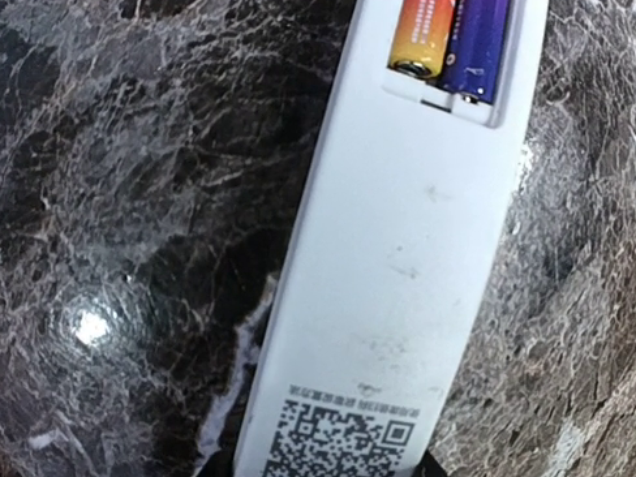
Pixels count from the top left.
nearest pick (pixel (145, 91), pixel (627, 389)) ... Pixel (145, 91).
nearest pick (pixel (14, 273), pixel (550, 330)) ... Pixel (14, 273).
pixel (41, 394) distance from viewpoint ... 3.4 in.
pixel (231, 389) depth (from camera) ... 3.7 in.
